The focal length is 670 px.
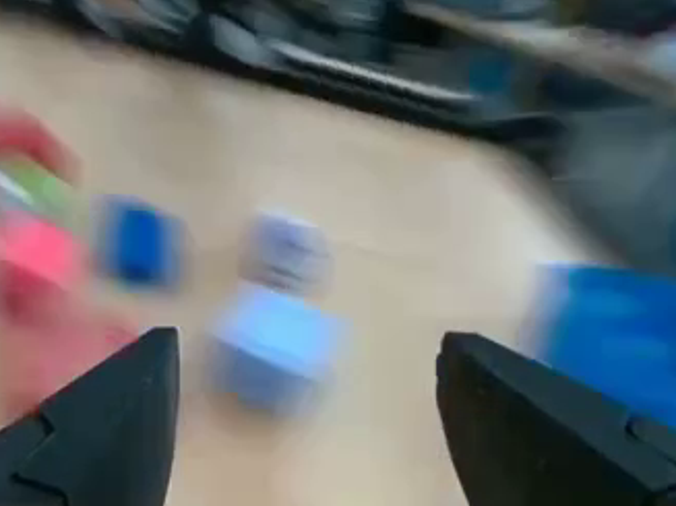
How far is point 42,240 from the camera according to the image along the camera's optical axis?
301mm

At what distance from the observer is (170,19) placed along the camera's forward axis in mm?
694

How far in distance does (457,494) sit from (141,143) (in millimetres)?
336

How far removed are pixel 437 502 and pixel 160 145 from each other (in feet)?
1.091

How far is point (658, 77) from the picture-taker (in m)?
2.480

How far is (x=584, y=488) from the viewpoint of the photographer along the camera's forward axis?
0.071 meters

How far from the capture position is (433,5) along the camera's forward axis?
2231 mm

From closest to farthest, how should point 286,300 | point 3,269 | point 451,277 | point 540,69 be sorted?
1. point 3,269
2. point 286,300
3. point 451,277
4. point 540,69

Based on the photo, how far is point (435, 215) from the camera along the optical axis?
56.1 centimetres

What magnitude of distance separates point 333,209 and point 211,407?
0.794 feet

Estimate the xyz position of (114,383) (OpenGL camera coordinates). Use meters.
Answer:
(-0.027, -0.016, -0.080)

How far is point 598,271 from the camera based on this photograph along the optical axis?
1.393 feet

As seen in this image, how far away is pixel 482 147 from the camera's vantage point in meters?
0.763

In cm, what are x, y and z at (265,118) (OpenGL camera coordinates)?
(-7.0, 12.7, -62.5)

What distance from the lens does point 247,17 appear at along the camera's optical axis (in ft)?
2.313

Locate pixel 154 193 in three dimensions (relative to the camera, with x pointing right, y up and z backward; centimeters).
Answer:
(-12.5, 4.1, -43.9)

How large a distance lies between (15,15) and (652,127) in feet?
12.451

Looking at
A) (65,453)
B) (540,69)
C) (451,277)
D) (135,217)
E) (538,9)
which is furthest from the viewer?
(540,69)

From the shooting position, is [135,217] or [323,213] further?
[323,213]

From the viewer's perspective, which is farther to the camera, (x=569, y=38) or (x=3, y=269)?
(x=569, y=38)

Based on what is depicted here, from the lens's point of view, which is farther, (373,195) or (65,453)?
(373,195)

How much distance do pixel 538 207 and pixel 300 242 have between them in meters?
0.342

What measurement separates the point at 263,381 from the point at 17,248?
12.7cm
